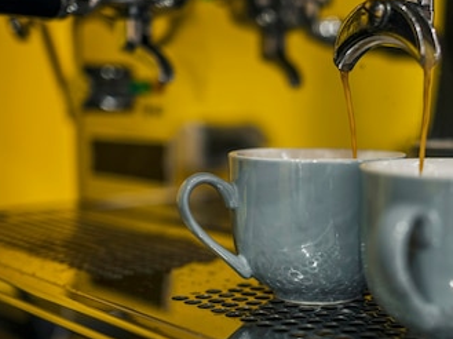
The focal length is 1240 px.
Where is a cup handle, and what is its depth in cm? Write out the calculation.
Pixel: (399, 251)
Opposite edges: (401, 207), (426, 325)
Span in pixels = sqrt((426 - 401)**2 + (325 - 207)**2) = 121 px
True span ~ 4.9 cm
Distance = focal length * true span / span in pixels = 1240 * 4.9 / 121 = 50.2 cm
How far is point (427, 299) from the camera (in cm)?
51.6
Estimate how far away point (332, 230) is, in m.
0.59
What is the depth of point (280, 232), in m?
0.59
